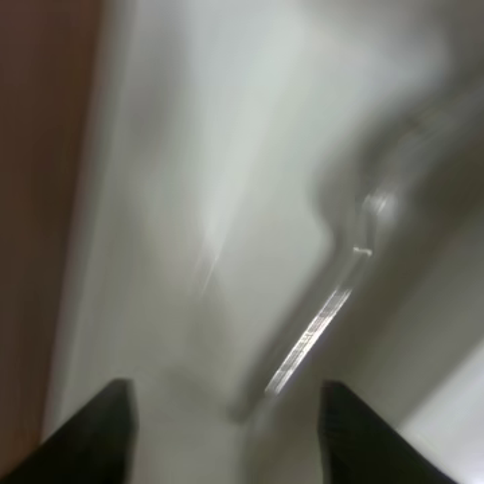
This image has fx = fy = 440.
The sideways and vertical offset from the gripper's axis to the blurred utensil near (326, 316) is 4.1 cm right and 3.0 cm down.
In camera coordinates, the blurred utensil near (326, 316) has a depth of 17.6 cm.
